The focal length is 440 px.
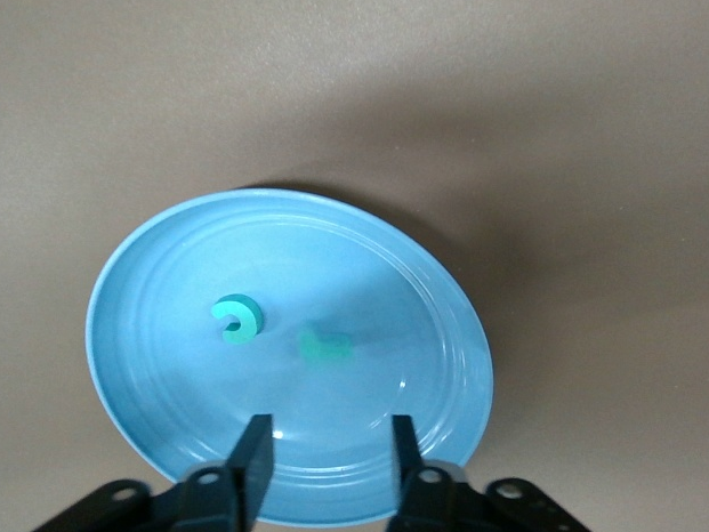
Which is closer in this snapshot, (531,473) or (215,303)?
(215,303)

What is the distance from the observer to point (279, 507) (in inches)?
9.86

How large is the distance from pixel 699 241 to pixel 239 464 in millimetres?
207

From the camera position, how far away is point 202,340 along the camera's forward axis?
229mm

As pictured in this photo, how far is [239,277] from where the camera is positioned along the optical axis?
21.3 centimetres

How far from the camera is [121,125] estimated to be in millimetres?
198

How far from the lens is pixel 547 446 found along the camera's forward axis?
24.2cm

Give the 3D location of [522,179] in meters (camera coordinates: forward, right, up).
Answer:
(0.189, 0.072, 0.037)

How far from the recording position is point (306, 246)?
200mm

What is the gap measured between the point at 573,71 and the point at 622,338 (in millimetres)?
127

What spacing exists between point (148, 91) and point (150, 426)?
0.564 feet

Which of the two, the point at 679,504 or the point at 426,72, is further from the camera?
the point at 679,504

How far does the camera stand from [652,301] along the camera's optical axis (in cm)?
20.4

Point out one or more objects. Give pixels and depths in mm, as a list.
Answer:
- blurred thin teal letter (323, 347): 223 mm
- blue plate (139, 289): 212 mm

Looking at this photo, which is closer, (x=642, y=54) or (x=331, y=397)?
(x=642, y=54)

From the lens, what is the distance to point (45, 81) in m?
0.19

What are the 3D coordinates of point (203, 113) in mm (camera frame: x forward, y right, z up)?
(192, -65, 66)
